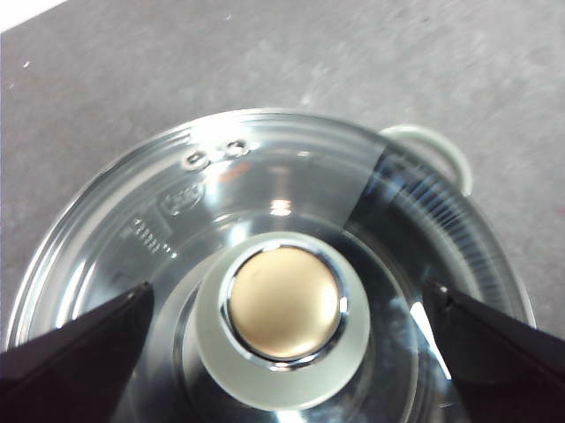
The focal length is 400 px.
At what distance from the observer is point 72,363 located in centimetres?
8.9

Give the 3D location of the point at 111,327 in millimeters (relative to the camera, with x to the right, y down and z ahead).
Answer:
(-46, 30, 104)

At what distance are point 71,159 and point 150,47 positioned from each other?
6.01 inches

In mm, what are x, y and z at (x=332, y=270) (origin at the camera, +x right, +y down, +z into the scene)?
(16, 22, 148)

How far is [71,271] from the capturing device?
0.652ft

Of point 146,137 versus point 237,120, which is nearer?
point 237,120

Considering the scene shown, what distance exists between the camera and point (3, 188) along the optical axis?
366 millimetres

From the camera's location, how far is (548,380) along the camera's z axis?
0.079 metres

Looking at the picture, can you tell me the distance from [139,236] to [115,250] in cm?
1.5

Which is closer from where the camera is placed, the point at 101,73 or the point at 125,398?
the point at 125,398

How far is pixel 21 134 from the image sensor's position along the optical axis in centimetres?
38.8

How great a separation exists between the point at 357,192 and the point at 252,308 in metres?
0.134

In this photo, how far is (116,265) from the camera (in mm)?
219

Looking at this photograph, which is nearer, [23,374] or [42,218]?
[23,374]

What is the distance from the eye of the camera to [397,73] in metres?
0.436

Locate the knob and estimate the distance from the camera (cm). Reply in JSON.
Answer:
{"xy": [282, 304], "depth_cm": 13.9}

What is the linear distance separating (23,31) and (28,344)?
0.480 m

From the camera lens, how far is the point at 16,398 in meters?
0.073
